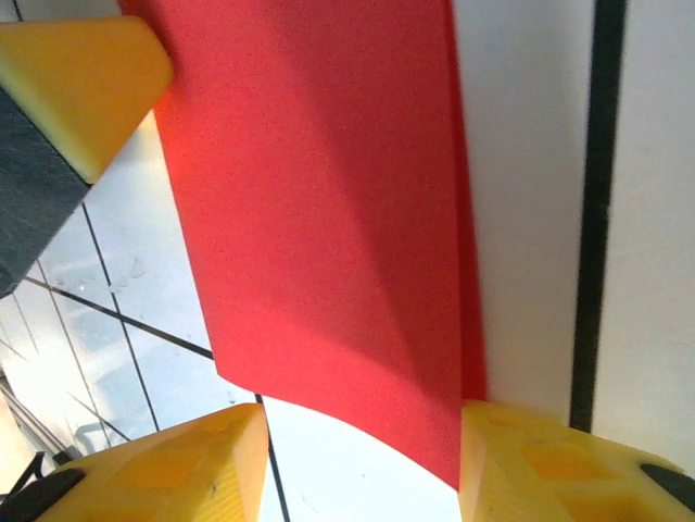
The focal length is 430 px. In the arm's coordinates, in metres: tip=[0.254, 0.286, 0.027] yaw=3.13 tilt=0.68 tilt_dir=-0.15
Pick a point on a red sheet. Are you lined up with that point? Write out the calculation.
Red sheet: pixel (310, 113)
Where the gripper would land, going straight down: (398, 386)
Offset right in the picture ≈ -0.023 m
Offset up in the picture ≈ 0.063 m
Picture right, in the arm's axes = (cos(yaw), sin(yaw)) = (cos(3.13), sin(3.13)) = (-1.000, 0.012)
Picture up, in the arm's axes = (-sin(yaw), cos(yaw)) = (-0.012, -1.000)
Move = offset right · picture right + offset up · picture up = -0.023 · (-1.000, 0.012) + 0.063 · (-0.012, -1.000) = (0.022, -0.063) m
New position = tip + move = (0.254, 0.286) + (0.022, -0.063) = (0.276, 0.223) m
Length of the move = √(0.022² + (-0.063)²) = 0.067 m
Lined up (within 0.02 m)? 0.067 ≥ 0.02, so no
